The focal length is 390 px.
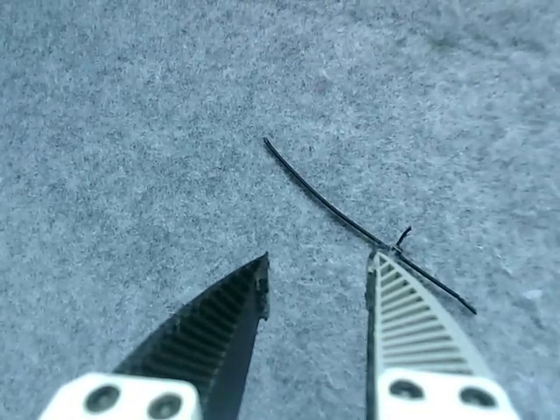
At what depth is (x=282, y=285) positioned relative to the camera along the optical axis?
0.17 metres

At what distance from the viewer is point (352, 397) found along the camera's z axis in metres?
0.15

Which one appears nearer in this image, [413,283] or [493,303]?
[413,283]

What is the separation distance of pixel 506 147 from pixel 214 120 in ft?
0.41

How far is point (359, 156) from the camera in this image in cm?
16.4

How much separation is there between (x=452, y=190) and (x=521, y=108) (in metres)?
0.04

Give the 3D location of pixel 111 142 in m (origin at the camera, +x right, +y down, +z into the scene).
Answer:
(-0.090, -0.036, 0.213)

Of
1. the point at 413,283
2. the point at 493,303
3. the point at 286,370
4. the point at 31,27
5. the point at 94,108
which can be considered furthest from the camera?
the point at 31,27

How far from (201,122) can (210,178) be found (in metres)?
0.03

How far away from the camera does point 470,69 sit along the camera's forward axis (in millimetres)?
154

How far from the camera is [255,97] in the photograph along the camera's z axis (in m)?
0.19

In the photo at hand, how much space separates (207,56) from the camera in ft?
0.65

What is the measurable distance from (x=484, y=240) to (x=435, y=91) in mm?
61

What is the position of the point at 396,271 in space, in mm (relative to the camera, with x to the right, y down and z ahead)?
(34, 18, 115)

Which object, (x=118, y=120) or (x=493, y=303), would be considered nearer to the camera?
(x=493, y=303)

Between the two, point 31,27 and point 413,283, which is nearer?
point 413,283

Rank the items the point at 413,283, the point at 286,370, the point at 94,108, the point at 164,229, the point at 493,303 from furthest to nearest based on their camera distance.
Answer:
1. the point at 94,108
2. the point at 164,229
3. the point at 286,370
4. the point at 493,303
5. the point at 413,283

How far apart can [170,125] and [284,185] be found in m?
0.07

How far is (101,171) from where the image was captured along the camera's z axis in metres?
0.21

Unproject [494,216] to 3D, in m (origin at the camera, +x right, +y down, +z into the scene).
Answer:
(0.078, 0.003, 0.143)

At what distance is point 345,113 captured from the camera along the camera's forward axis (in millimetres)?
169

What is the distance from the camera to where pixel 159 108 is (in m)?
0.20

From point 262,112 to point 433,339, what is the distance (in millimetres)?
127
